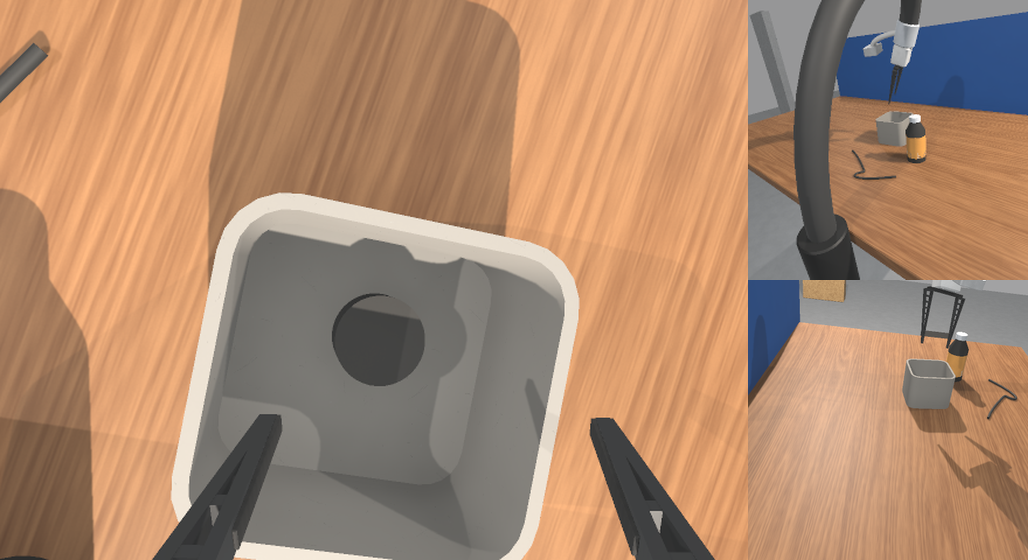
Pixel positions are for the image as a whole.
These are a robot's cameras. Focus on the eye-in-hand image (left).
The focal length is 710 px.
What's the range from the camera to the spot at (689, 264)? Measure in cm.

30.4

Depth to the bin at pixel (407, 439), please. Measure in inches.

11.4

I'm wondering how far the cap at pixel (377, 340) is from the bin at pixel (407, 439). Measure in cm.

5.0

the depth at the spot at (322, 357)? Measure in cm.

28.4

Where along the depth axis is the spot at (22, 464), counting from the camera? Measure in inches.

10.8

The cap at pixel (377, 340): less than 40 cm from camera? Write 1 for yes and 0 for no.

1

